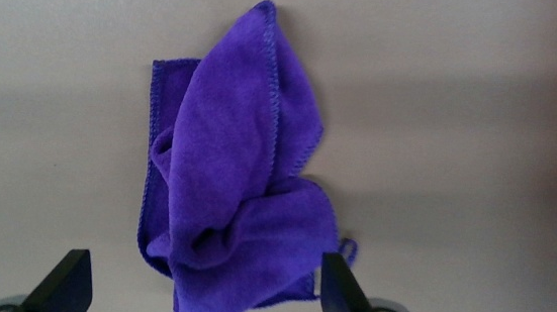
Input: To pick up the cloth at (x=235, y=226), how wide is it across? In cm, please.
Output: Something like 12.6 cm.
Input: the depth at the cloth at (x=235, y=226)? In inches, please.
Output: Approximately 8.4 in.
